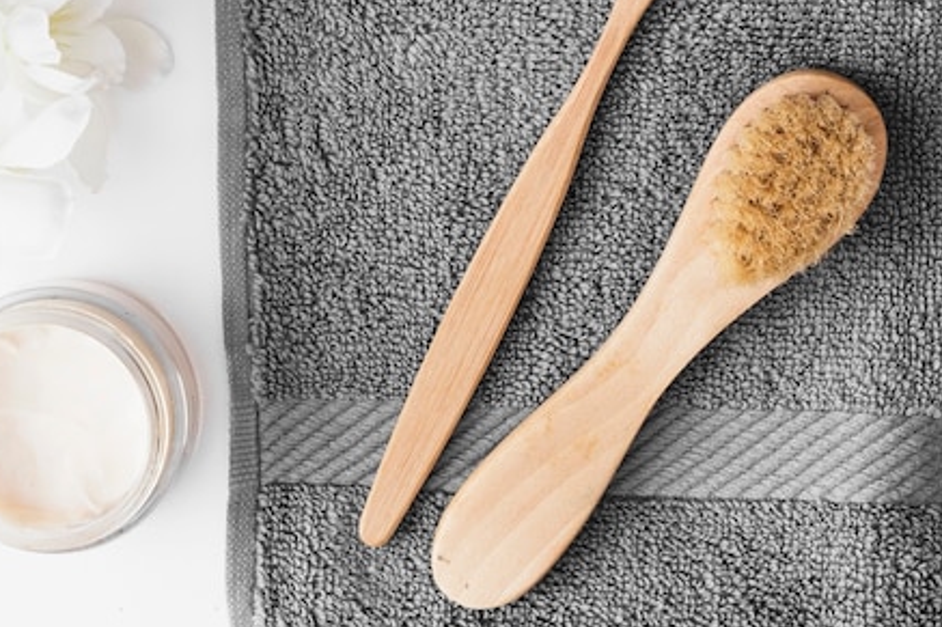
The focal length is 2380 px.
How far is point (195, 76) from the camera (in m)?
0.602
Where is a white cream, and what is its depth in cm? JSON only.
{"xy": [48, 427], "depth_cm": 58.7}
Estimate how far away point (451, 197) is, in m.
0.588
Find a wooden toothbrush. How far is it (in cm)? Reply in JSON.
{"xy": [527, 214], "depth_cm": 58.1}
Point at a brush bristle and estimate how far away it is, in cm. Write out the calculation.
Position in the image: (792, 186)
Edge pixels: (736, 276), (843, 106)
Apparent span = √((843 - 736)² + (276 - 106)²) = 201 px
True span ≈ 4.7 cm
Distance = focal length · true span / apparent span = 2380 · 4.7 / 201 = 55.7 cm
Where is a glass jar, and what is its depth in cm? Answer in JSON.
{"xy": [59, 414], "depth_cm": 58.6}
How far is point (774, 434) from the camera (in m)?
0.584
